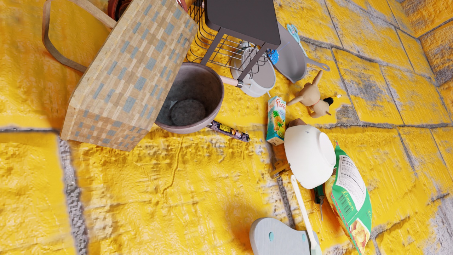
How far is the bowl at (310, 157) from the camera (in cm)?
75.6
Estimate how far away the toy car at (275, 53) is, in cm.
86.3
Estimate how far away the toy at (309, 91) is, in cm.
91.7
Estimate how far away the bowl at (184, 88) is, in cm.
58.8
